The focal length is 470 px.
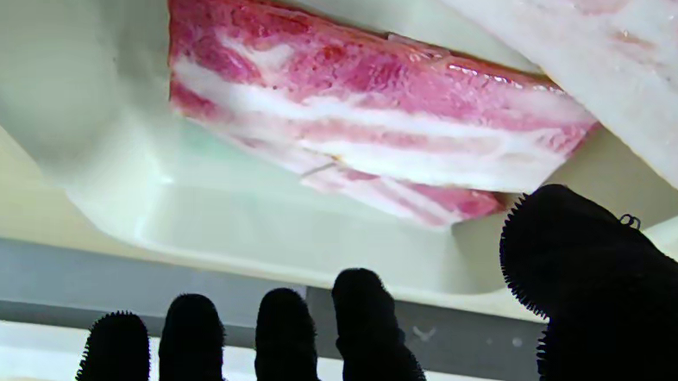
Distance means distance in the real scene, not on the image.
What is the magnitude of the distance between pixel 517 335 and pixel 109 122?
0.453 m

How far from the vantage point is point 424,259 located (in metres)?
0.287

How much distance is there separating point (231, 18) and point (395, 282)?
18.3cm

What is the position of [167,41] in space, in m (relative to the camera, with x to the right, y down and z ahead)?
(-0.063, -0.054, 0.175)

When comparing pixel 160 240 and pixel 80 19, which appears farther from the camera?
pixel 160 240

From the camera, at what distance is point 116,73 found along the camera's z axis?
0.633ft

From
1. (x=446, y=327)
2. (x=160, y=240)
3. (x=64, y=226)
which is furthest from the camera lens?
(x=446, y=327)

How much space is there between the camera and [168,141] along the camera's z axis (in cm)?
24.3

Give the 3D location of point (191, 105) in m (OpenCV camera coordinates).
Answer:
(-0.058, -0.033, 0.184)

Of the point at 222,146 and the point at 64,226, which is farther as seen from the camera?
the point at 64,226

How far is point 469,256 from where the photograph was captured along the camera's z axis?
0.277 meters

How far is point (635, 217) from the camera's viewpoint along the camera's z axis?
0.162m

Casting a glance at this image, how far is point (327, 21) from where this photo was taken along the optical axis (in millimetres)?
154

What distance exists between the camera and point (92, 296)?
0.473m

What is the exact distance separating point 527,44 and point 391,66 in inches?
1.92

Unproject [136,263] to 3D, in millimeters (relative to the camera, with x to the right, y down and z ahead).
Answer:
(-219, 79, 499)

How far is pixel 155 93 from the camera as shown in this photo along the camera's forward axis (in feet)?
0.677

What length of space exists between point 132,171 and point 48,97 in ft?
0.268

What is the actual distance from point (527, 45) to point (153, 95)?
0.154 metres

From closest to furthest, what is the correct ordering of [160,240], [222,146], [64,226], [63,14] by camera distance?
1. [63,14]
2. [222,146]
3. [160,240]
4. [64,226]

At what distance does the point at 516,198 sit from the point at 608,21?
13.1cm

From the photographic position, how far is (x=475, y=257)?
27.2cm

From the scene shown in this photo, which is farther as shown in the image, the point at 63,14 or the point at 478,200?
the point at 478,200
